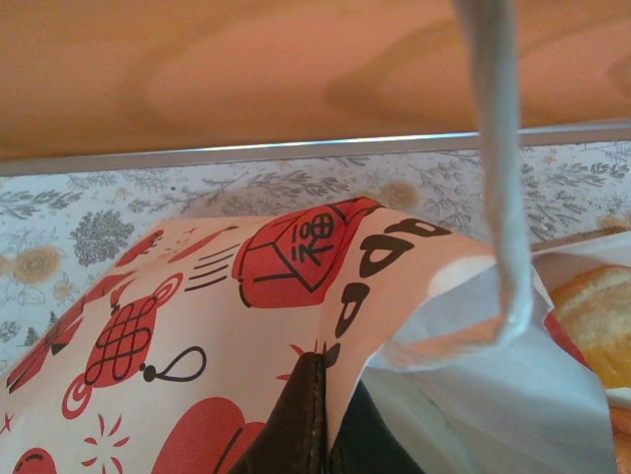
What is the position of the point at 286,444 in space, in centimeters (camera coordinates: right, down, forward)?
(-0.4, 3.0, 5.6)

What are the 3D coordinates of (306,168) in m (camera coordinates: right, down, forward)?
(-0.009, -0.075, 0.431)

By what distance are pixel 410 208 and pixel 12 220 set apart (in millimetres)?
397

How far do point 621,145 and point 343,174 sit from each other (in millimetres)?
348

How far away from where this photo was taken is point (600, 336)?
0.925 feet

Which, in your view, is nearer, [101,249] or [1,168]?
[101,249]

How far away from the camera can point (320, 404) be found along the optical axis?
0.068 metres

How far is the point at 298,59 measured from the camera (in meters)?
0.392

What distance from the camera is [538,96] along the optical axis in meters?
0.465

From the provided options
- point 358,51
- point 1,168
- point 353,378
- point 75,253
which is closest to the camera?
point 353,378

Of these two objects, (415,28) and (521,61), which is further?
(521,61)

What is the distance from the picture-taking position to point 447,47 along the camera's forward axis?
0.400m

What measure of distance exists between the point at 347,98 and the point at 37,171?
0.347 meters

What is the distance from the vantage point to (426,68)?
41.7cm

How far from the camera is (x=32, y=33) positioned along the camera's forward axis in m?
0.340

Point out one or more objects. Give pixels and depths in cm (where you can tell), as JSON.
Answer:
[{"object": "white cord handle", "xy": [496, 148]}, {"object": "metal rail", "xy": [295, 150], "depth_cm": 45.2}]

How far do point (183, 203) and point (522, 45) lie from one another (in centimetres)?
39.0

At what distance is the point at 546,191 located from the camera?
425 mm
